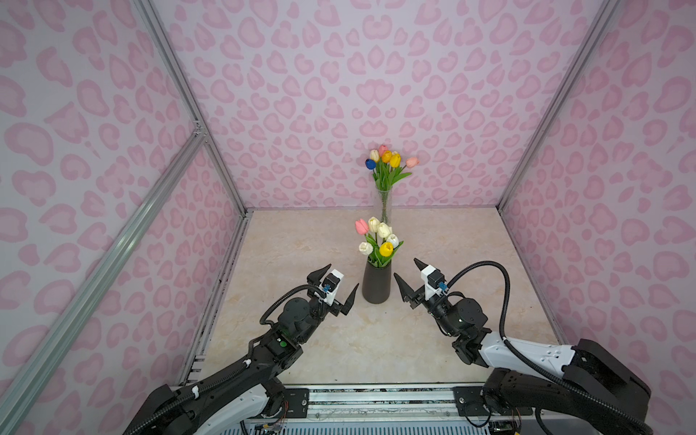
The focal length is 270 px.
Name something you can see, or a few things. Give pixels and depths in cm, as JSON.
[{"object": "black cone vase", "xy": [376, 286], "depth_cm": 92.5}, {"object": "clear glass vase", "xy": [384, 193], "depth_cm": 103.8}, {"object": "yellow white tulip", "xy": [374, 154], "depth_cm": 96.4}, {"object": "deep pink tulip", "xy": [362, 227], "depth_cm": 76.1}]
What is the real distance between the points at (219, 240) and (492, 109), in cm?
112.5
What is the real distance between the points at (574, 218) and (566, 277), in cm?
20.0
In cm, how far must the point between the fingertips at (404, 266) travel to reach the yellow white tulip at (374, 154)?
43.4
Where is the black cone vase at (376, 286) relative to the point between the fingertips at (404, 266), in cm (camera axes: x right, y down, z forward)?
-6.6, 9.1, 17.8
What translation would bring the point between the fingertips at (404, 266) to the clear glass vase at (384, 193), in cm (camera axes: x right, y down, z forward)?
-2.8, -24.1, 29.1
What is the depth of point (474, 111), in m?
0.936
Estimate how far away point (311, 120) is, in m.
0.953
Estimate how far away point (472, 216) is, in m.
1.207
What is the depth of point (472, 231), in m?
1.157
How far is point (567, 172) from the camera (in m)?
0.904
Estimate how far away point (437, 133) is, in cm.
99.3
